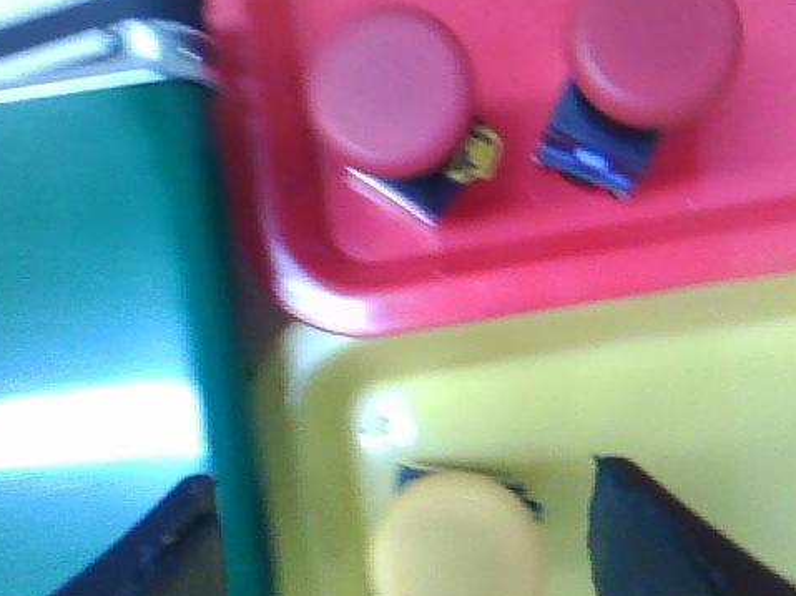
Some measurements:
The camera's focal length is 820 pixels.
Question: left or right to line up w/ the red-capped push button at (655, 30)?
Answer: I'd say right.

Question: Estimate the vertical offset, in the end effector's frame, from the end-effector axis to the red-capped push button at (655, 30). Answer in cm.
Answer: The up/down move of the end effector in its own frame that lines it up with the red-capped push button at (655, 30) is 6.4 centimeters up.

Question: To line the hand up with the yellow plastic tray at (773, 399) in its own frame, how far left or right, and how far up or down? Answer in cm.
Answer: Aligning the claw with the yellow plastic tray at (773, 399) in the end effector's frame takes 11.1 centimeters right and 4.4 centimeters down.

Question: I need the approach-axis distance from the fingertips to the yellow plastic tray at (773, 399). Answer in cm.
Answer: 12.8 centimeters along the approach axis.

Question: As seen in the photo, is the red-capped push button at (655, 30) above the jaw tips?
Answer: Yes.

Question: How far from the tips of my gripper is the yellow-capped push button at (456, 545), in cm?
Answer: Something like 6.6 centimeters.

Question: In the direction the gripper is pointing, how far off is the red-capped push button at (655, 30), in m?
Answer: 0.092 meters or so.

